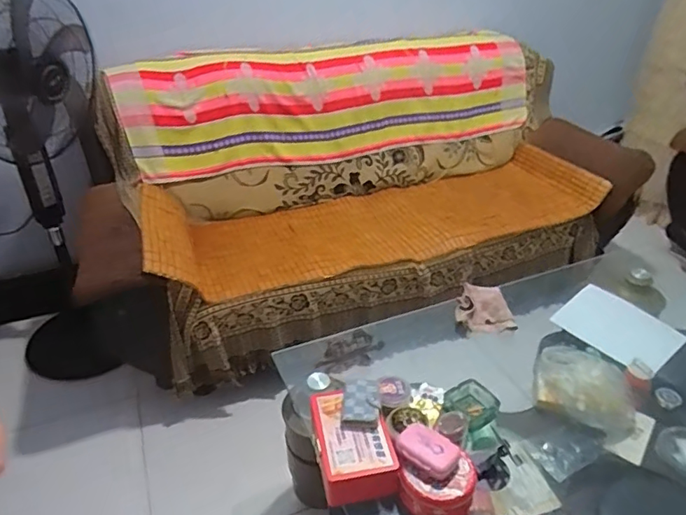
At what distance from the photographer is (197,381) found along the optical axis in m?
1.62

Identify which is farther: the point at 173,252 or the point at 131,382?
the point at 131,382

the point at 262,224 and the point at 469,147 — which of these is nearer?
the point at 262,224

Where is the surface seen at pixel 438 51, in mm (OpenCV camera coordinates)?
(381, -821, 2077)

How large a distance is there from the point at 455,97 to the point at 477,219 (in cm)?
55.5

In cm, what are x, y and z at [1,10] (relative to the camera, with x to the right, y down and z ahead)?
(-86.7, -62.7, 132.4)

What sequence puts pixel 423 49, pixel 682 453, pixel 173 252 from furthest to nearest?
1. pixel 423 49
2. pixel 173 252
3. pixel 682 453

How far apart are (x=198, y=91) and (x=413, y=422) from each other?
1262 mm

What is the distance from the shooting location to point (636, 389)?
4.347 ft

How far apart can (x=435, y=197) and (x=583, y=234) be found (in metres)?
0.56

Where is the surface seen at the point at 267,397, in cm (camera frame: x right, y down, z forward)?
(-24.3, 45.1, 168.3)

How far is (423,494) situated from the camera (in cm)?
88.8

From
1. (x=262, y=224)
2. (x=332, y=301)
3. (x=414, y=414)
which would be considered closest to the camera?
(x=414, y=414)

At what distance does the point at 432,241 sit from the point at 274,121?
0.70m

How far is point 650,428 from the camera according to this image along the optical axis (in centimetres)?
125.8

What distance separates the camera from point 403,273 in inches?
66.96

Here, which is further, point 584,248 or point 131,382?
point 584,248

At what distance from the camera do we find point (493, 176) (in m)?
2.19

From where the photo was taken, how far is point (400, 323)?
187.1cm

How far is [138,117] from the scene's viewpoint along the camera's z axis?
5.560 ft

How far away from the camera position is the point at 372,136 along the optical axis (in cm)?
201.8

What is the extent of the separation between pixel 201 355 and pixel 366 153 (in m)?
0.98

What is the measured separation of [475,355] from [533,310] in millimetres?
318
